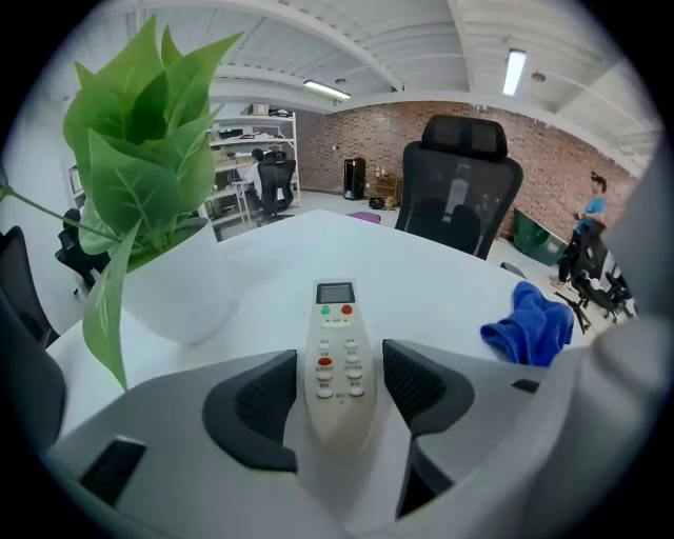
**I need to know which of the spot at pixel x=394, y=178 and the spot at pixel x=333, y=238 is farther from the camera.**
spot at pixel x=394, y=178

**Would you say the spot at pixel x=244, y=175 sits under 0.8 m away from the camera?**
No

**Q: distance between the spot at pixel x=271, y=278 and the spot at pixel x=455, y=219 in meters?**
0.74

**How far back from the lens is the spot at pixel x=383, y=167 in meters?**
3.44

